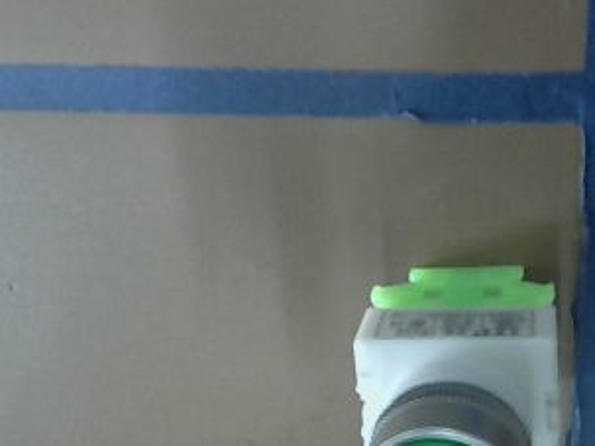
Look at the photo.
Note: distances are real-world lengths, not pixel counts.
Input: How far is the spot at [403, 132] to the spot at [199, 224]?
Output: 0.049 metres.
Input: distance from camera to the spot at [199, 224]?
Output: 0.200 metres.
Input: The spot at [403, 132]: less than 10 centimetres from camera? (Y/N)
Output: N.
